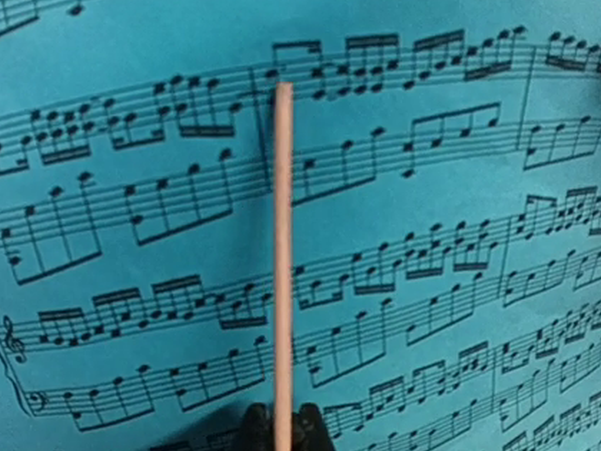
**In order to align with the sheet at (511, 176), should the arm translate left or right?**
Right.

**wrist camera vertical offset from the gripper's centerline to the sheet
[centimetres]**
Up 4.8cm.

**By how much should the gripper move forward to bring its tips level with the sheet, in centimetres?**
2.3cm.

